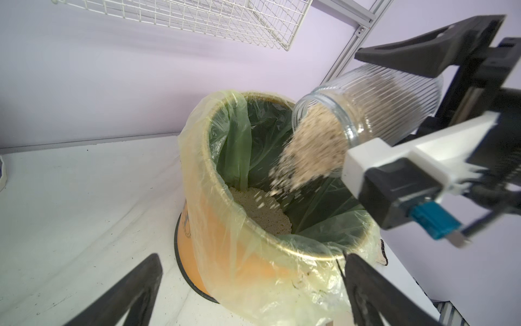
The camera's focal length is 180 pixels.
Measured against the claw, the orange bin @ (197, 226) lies left.
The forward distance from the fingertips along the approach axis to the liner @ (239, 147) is 9 inches.
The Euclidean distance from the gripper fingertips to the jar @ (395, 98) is 6 inches.
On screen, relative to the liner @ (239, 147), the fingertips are lower.
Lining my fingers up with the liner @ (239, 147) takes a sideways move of 1 inch to the left.
